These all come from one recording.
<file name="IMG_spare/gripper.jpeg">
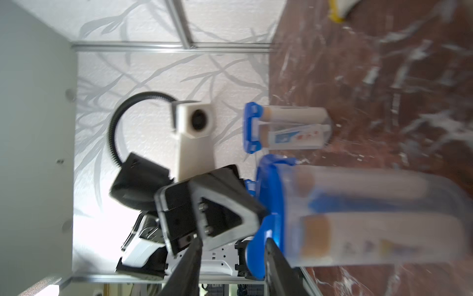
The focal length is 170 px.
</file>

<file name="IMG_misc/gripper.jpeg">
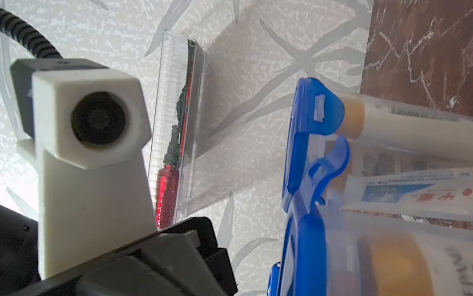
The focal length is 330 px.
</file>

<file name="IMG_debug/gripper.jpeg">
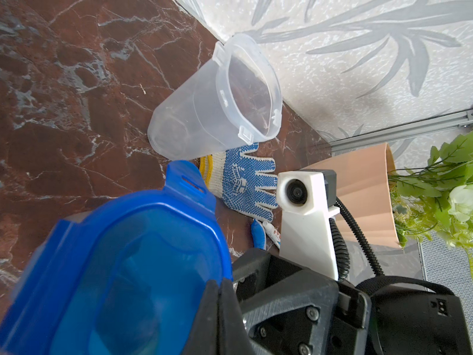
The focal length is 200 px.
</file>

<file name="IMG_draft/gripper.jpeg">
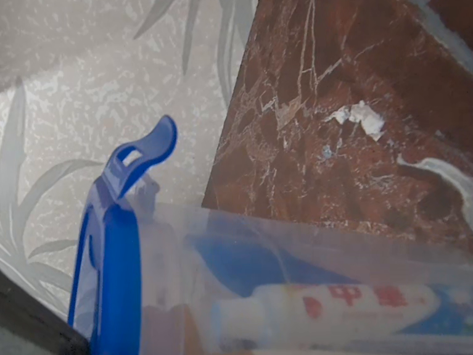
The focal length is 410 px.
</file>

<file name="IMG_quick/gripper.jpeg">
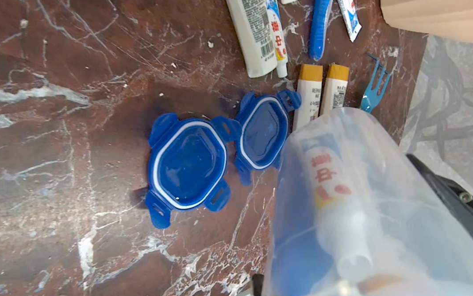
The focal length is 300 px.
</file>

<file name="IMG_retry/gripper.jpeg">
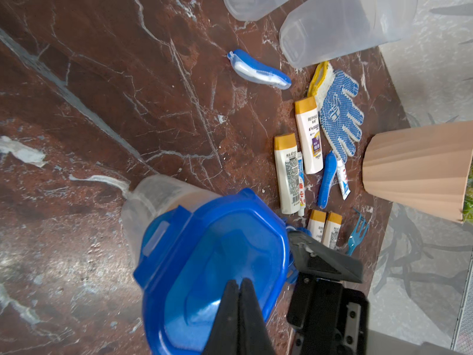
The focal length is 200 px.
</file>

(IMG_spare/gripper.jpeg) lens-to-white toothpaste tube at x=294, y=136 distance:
28.8 centimetres
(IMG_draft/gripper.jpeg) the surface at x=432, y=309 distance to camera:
14.2 centimetres
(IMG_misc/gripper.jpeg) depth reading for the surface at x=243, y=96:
73.8 centimetres
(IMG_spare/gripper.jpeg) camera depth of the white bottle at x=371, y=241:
10.8 centimetres
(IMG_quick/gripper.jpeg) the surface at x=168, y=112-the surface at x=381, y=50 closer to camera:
The surface at x=168, y=112
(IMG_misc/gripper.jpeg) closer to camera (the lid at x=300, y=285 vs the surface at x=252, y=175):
The lid at x=300, y=285
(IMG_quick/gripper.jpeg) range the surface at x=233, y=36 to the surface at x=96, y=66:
13.0 centimetres
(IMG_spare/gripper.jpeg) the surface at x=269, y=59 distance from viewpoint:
75.0 centimetres
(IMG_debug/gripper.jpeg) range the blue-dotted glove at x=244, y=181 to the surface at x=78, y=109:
24.8 centimetres
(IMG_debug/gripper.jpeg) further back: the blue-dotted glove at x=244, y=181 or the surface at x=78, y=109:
The blue-dotted glove at x=244, y=181
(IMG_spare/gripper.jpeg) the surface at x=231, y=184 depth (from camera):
15.3 centimetres
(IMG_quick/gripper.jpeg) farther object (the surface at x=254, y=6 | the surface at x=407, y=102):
The surface at x=407, y=102
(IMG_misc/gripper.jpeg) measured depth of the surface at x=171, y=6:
74.0 centimetres
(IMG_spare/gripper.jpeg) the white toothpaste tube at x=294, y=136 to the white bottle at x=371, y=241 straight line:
19.6 centimetres
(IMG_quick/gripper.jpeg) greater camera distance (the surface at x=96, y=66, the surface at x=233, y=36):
The surface at x=233, y=36
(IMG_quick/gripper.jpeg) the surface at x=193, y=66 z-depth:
27.4 centimetres
